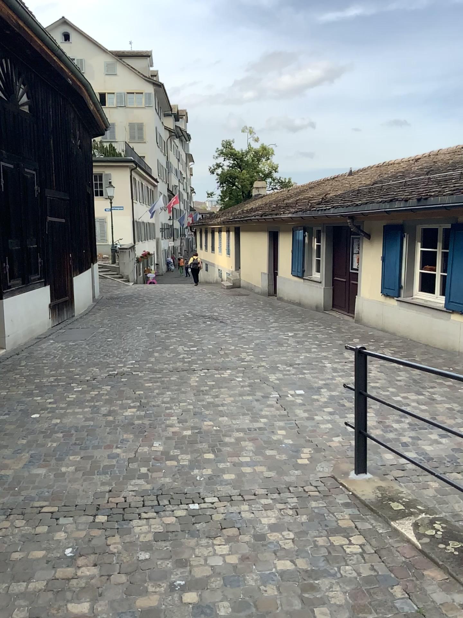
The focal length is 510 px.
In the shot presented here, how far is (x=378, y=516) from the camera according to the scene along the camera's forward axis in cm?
325

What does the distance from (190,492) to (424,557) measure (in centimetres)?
157

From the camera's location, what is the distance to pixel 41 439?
178 inches

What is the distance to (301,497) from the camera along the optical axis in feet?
11.7

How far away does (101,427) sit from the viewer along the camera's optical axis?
479cm

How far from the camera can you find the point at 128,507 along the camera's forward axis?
133 inches

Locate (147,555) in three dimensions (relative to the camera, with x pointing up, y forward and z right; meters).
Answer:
(-1.39, 2.82, -0.46)

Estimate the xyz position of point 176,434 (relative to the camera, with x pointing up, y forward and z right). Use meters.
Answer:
(-1.20, 4.66, -0.49)

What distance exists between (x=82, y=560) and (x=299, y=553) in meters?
1.18

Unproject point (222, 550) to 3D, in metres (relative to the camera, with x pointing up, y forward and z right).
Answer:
(-1.38, 2.86, -0.05)

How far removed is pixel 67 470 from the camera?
391 centimetres

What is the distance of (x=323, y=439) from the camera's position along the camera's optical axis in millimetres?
4699

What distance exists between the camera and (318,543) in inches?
116

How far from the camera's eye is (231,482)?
148 inches
